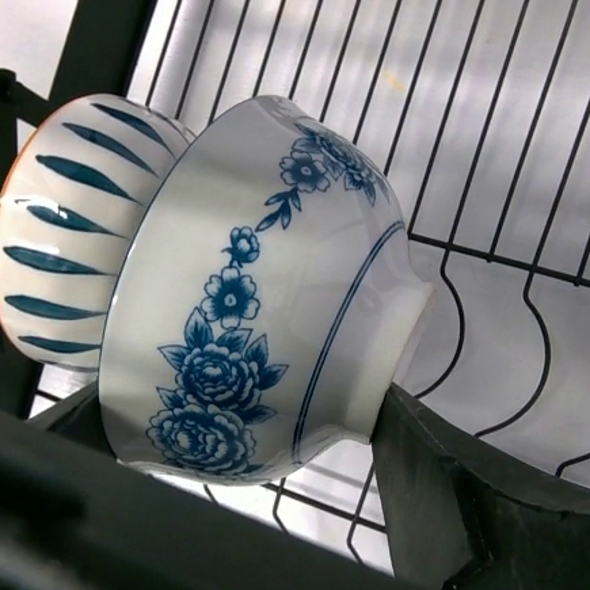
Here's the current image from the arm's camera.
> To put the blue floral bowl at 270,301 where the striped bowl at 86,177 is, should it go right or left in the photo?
left
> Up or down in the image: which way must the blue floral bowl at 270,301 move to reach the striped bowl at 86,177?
up
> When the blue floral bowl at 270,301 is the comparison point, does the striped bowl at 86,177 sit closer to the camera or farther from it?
farther
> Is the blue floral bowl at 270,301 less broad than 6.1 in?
Yes
